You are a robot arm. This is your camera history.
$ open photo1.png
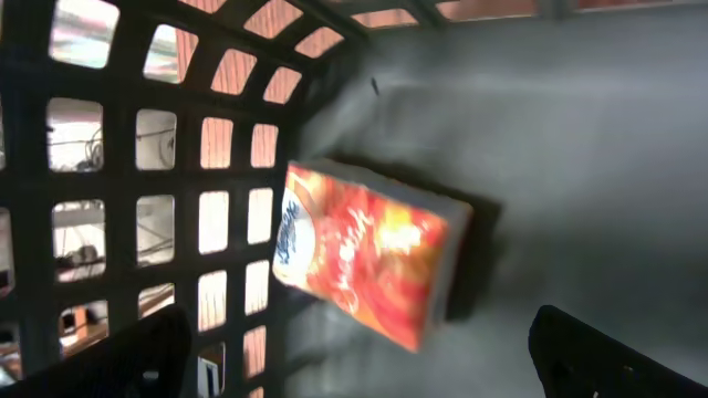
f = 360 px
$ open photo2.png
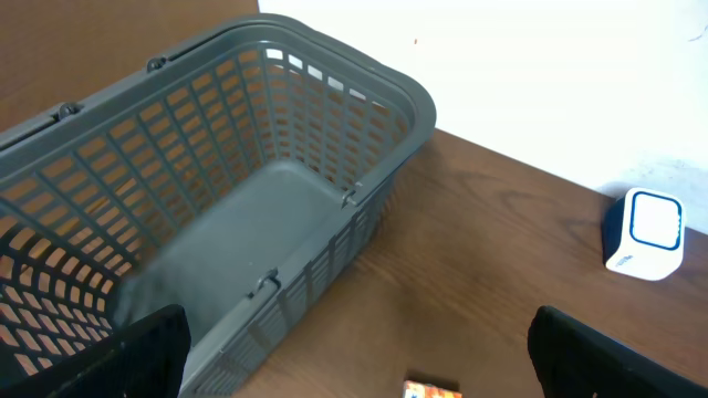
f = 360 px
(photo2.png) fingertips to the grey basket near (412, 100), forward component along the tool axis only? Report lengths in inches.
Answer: 12.6 inches
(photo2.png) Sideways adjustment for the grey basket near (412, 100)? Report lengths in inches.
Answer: 2.3 inches right
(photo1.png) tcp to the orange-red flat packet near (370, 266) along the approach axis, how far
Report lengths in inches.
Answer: 1.4 inches
